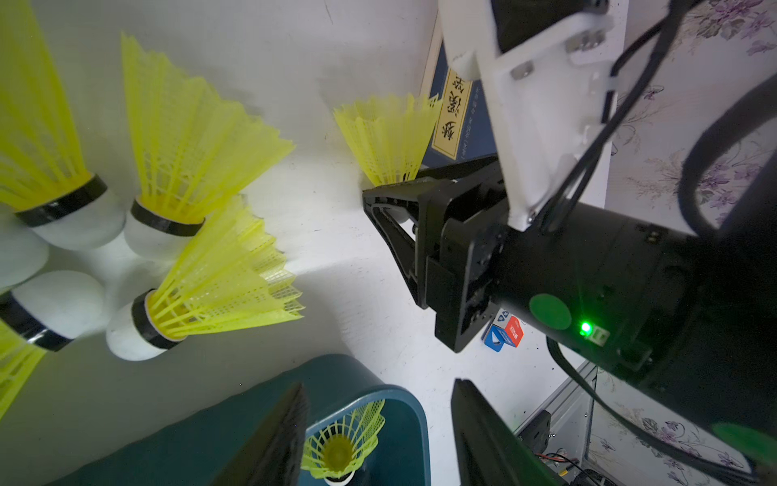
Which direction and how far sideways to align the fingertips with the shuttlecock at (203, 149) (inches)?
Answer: 2.7in to the left.
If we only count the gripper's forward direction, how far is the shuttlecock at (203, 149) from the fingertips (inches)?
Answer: 1.8in.
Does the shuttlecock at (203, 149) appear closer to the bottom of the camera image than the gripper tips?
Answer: No.
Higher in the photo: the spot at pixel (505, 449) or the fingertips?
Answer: The fingertips.
